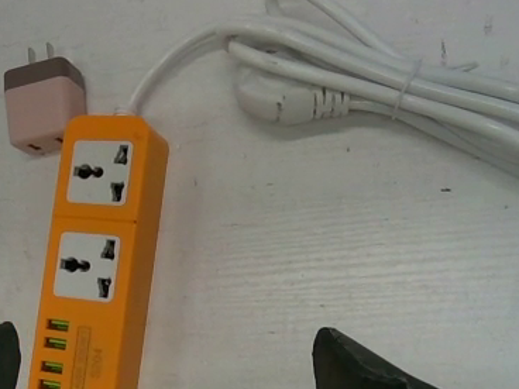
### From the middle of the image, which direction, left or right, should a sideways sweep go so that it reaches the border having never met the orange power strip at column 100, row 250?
right

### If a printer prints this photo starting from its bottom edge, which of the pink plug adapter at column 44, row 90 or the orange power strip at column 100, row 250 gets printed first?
the orange power strip

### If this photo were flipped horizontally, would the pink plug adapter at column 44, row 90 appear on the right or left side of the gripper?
right

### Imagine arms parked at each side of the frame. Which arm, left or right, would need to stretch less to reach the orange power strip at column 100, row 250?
left

